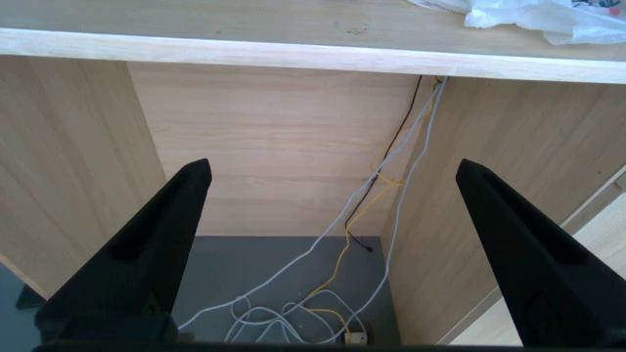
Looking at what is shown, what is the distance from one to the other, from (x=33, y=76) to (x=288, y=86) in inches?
17.47

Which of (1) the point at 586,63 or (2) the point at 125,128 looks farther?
(2) the point at 125,128

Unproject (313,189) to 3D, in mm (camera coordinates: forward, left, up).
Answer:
(991, -9, -11)

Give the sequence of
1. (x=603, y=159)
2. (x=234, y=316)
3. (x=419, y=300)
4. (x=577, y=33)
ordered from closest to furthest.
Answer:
1. (x=577, y=33)
2. (x=603, y=159)
3. (x=419, y=300)
4. (x=234, y=316)

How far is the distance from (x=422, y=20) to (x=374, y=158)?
62.8 cm

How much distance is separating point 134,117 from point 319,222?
2.094ft

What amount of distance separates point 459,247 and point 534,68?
1.585ft

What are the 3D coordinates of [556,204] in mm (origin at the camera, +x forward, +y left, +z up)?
(454, -346, -26)

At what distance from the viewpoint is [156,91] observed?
0.73m

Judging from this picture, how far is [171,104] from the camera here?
2.467 feet

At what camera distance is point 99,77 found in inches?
23.45

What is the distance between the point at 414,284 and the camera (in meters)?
0.89

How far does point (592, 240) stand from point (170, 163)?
0.90 m

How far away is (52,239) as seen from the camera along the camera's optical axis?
0.49 m

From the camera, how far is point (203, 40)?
238mm

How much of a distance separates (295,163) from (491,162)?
49.4cm

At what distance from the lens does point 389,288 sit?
3.490 feet

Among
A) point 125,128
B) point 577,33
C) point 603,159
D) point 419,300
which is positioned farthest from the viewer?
point 419,300

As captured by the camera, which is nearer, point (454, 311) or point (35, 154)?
point (35, 154)

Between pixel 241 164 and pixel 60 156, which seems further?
pixel 241 164

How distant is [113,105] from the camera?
645 millimetres

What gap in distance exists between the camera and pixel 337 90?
74.5 centimetres

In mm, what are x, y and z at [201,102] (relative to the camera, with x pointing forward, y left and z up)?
(752, 254, 195)
